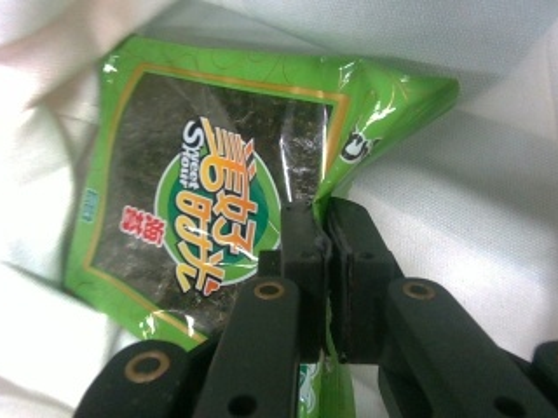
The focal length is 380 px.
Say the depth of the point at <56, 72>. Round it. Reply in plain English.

Looks like 14 centimetres.

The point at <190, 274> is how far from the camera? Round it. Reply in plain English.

Maybe 12 centimetres.

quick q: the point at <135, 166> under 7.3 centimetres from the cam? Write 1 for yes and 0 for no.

0

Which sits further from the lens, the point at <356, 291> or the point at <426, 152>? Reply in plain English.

Probably the point at <426, 152>.

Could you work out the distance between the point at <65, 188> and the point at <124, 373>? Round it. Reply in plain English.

Straight line: 13 centimetres.

